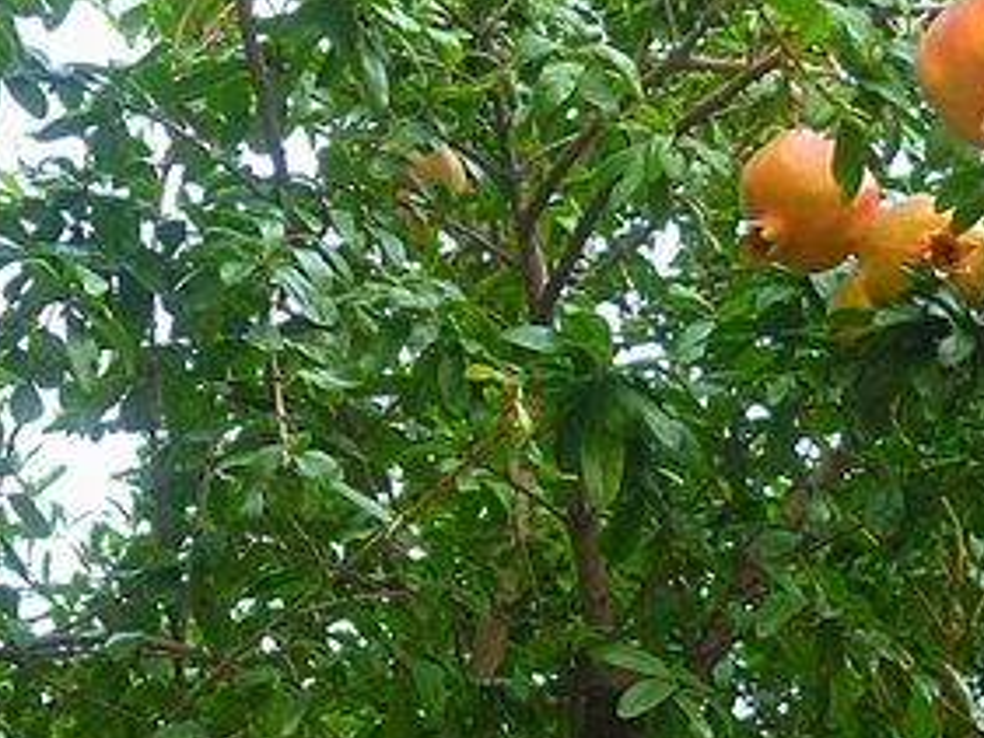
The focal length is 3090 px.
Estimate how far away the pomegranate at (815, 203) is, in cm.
293.4
